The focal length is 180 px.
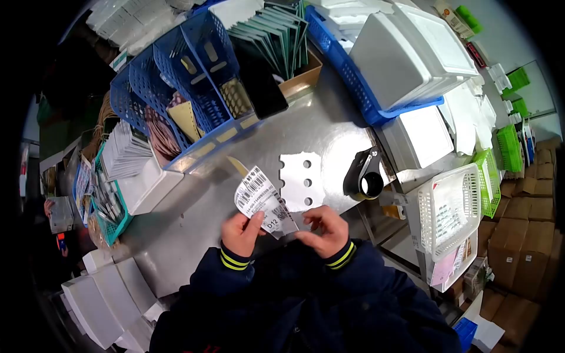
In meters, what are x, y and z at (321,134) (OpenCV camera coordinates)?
(0.089, -0.172, 0.552)

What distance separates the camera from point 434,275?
45.6 cm

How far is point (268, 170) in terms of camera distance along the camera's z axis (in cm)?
54.2

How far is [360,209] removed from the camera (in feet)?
3.710

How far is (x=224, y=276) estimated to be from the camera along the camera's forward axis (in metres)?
0.255

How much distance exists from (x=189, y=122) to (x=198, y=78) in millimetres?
209

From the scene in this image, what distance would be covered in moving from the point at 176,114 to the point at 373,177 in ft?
1.984

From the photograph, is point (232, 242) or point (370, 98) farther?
point (370, 98)

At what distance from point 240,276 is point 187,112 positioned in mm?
418

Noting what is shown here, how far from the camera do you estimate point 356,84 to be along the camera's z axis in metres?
0.504

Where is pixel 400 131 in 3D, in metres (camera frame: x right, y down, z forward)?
(0.333, -0.176, 0.468)

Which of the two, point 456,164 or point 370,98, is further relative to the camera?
point 456,164

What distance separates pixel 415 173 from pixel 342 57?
49.7cm

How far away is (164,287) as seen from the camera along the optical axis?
0.508m

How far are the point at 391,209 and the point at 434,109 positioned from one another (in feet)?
2.923

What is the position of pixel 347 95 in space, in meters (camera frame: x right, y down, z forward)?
(0.199, -0.340, 0.575)

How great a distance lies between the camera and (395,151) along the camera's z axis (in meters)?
0.545

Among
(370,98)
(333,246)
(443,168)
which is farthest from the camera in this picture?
(443,168)

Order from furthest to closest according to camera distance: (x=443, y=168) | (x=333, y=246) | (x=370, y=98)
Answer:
(x=443, y=168) > (x=370, y=98) > (x=333, y=246)

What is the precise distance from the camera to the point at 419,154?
0.440 metres

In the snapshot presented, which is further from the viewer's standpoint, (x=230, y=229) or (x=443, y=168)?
(x=443, y=168)

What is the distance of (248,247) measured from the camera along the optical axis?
29.2 cm

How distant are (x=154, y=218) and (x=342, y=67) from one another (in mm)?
880
